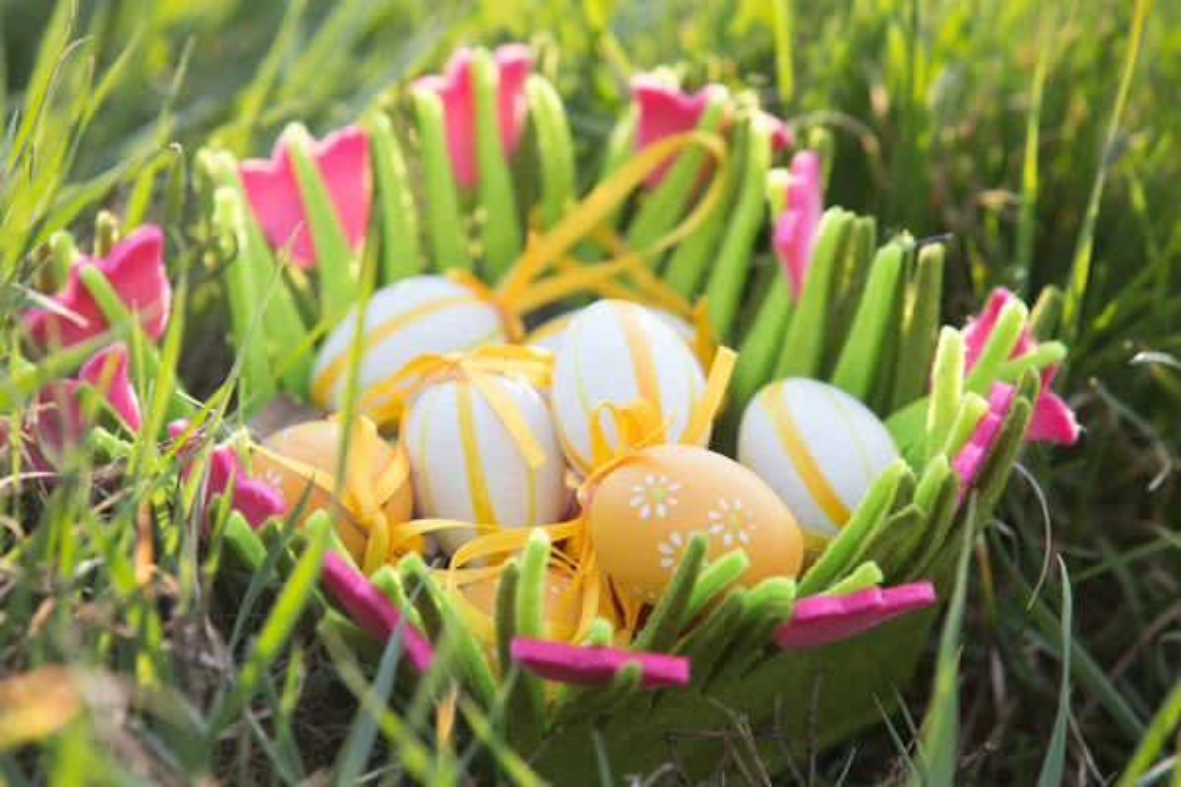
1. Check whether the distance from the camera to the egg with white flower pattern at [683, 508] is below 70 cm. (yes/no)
yes
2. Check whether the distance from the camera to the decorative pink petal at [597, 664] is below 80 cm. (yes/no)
yes
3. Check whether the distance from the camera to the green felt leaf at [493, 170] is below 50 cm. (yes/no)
no
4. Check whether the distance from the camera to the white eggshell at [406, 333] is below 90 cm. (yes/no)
yes
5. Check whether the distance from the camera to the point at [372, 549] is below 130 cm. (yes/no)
yes
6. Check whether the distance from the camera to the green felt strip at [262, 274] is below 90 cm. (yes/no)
yes
